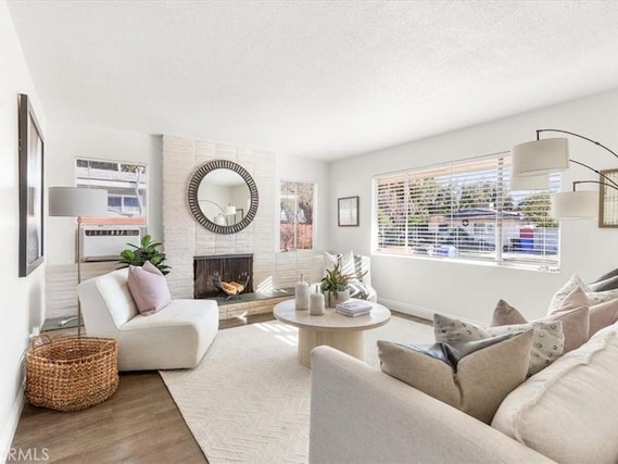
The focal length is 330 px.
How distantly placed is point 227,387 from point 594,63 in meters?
3.69

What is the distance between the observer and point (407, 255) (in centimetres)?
482

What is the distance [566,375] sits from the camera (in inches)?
36.2

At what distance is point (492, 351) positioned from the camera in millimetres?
1016

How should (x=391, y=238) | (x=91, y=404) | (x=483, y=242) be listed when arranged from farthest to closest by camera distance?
(x=391, y=238)
(x=483, y=242)
(x=91, y=404)

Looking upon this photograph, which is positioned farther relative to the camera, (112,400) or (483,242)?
(483,242)

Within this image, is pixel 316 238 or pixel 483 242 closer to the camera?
pixel 483 242

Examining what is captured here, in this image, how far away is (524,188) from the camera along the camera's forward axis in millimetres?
2384

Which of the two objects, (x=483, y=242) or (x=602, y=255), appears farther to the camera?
(x=483, y=242)

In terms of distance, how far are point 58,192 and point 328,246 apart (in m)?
4.27

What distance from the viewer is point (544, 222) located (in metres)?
3.50

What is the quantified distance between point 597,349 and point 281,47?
2.32m

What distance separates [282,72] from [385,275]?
11.3 ft

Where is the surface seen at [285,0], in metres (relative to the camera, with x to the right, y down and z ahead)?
(-0.13, -1.28, 1.82)

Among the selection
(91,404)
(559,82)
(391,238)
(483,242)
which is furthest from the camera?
(391,238)

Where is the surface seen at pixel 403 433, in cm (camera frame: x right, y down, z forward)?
(27, 57, 94)

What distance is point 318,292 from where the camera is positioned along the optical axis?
3.04 metres

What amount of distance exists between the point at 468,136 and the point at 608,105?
1293mm

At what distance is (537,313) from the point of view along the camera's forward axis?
11.4 ft

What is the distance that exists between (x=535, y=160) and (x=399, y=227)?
3202 mm

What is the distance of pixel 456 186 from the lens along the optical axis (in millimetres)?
4253

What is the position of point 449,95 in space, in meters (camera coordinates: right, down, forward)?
(1.30, -1.27, 3.08)

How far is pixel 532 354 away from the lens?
1125 mm
